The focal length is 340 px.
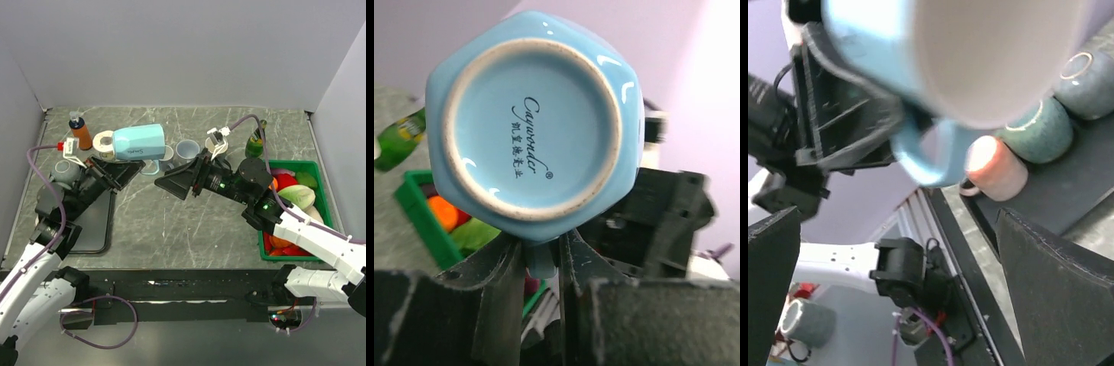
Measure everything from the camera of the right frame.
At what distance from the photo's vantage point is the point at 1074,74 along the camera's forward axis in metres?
0.53

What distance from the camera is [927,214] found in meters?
0.74

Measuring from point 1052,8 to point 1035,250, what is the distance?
0.09m

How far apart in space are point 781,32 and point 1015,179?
1.634 ft

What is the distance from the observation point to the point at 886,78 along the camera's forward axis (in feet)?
0.40

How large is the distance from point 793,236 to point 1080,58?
54.0 centimetres

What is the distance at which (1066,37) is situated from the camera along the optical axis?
0.13 m

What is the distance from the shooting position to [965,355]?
50.0cm

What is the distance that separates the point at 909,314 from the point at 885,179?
319mm

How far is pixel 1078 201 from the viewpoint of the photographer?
508 mm

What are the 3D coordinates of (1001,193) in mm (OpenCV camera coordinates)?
(121, 18, 598)

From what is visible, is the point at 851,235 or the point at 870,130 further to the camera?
the point at 851,235

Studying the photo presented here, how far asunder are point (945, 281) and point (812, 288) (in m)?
0.48

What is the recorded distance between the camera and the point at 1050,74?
5.33 inches

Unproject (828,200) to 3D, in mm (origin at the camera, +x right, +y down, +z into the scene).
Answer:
(-238, 41, 776)

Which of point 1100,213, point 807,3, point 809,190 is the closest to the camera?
point 807,3

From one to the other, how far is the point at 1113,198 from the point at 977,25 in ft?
1.44

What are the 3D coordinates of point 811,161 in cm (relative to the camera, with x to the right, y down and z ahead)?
(-8.0, -1.5, 22.2)

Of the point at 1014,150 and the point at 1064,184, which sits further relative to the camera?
the point at 1014,150

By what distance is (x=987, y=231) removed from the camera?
59.1 cm

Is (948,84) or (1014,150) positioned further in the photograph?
(1014,150)

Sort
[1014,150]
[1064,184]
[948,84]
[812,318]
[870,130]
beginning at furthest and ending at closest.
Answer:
[812,318] → [1014,150] → [1064,184] → [870,130] → [948,84]

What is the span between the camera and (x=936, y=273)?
0.58m
